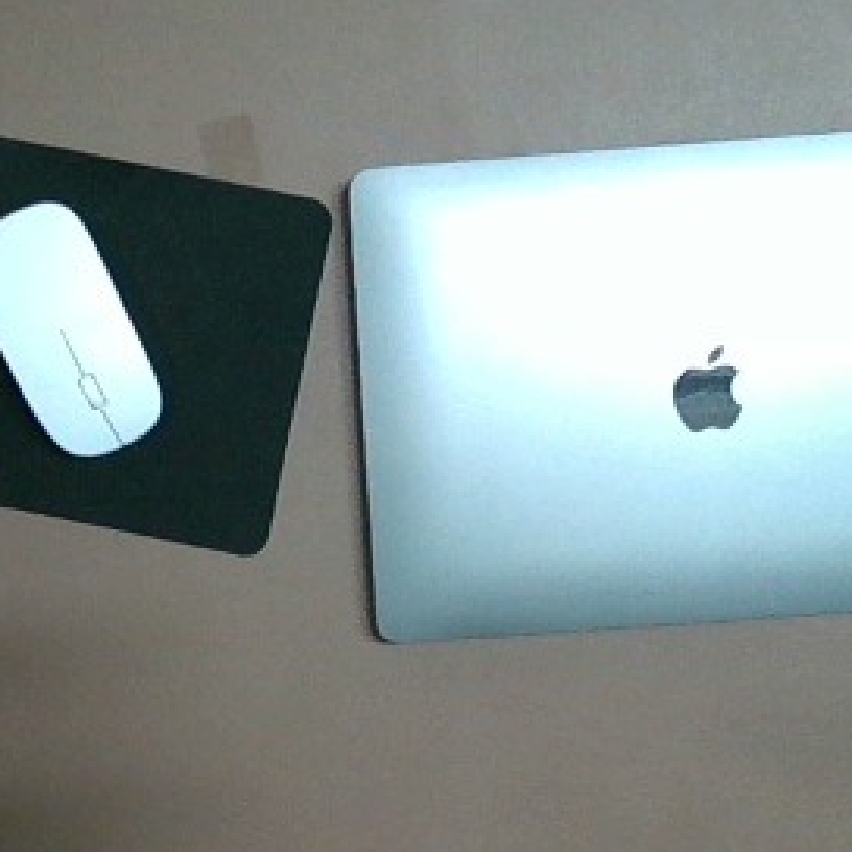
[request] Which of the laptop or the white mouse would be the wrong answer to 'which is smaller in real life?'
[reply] The laptop
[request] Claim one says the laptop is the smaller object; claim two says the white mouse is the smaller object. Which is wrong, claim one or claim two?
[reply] Claim one
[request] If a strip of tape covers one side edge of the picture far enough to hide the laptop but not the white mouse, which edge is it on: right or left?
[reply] Right
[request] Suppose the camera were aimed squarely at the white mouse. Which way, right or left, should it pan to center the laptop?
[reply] Right
